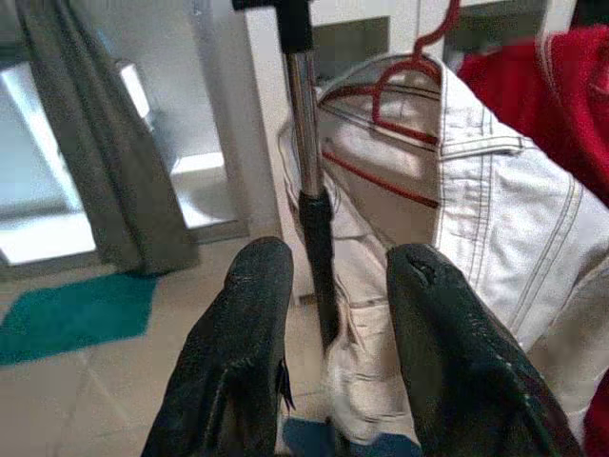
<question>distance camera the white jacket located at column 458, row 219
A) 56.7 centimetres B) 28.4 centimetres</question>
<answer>B</answer>
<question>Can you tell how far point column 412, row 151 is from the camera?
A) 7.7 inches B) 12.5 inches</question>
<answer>B</answer>
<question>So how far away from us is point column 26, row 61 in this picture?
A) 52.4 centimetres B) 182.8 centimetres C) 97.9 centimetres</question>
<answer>C</answer>
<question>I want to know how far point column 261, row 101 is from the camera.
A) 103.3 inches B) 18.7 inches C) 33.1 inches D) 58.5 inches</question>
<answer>C</answer>
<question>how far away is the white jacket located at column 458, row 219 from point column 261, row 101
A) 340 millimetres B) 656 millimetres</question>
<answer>B</answer>
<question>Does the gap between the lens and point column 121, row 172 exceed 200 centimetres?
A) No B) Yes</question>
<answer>A</answer>
